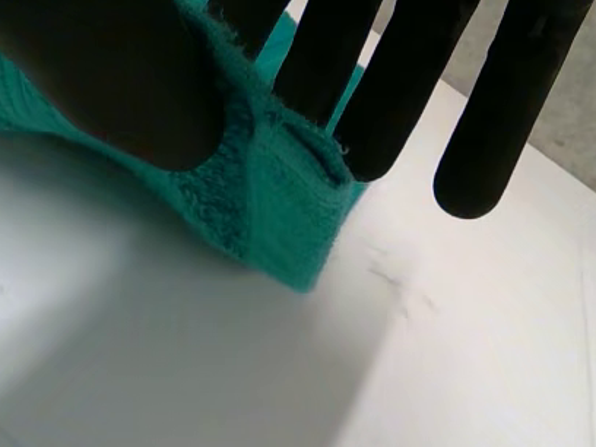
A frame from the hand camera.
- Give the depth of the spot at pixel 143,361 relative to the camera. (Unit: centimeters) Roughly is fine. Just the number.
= 17
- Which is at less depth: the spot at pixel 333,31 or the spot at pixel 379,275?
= spot at pixel 333,31
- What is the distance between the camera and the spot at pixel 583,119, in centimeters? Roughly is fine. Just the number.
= 56
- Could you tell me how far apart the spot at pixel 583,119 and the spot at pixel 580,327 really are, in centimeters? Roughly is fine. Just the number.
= 31
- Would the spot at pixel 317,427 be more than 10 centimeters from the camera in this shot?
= yes
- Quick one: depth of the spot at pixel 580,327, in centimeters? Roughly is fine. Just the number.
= 32
